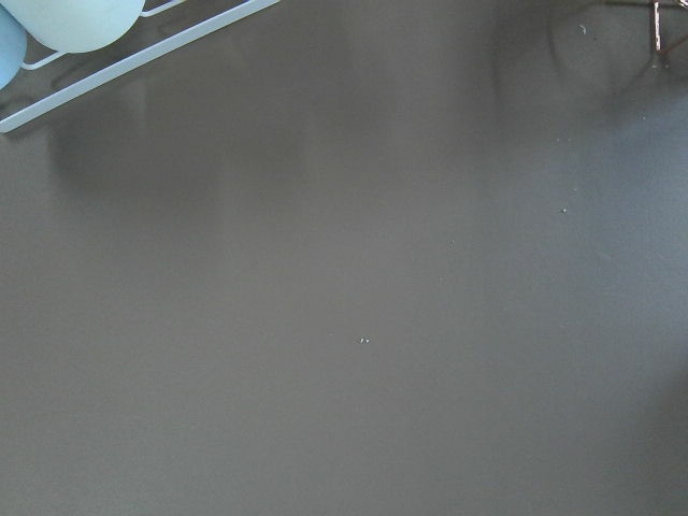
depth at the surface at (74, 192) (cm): 35.2
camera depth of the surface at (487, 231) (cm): 36.4
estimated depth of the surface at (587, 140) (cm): 37.0
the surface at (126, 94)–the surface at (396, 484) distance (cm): 33.7
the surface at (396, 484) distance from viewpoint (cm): 35.3
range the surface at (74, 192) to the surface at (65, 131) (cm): 4.5
